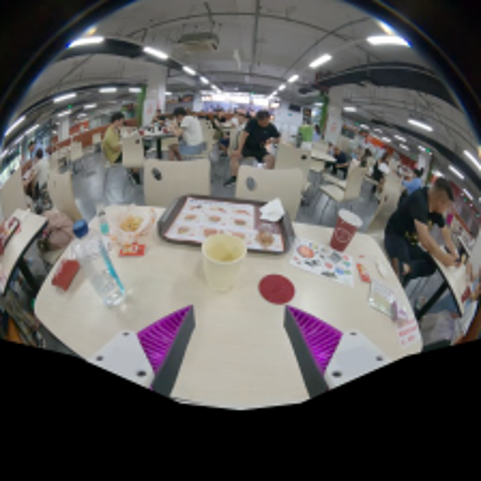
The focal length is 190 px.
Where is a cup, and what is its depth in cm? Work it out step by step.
Location: (222, 254)
Edge pixels: (224, 235), (224, 290)
Apparent span = 290 - 235 = 55 px
True span ≈ 12.4 cm
Distance from the camera = focal length * true span / apparent span = 190 * 12.4 / 55 = 42.8 cm
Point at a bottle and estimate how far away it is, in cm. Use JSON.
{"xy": [91, 252], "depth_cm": 24.1}
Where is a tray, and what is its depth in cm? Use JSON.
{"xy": [284, 228], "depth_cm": 60.6}
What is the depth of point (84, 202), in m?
2.149
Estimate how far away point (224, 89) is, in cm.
543.9
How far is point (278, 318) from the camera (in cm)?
37.3
